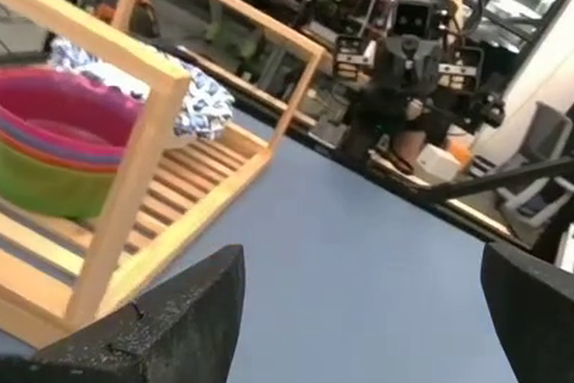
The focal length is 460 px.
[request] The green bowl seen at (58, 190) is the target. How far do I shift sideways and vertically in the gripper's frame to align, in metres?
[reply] Left 0.205 metres, then down 0.061 metres.
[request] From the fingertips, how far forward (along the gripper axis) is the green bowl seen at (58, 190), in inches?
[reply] 8.4 inches.
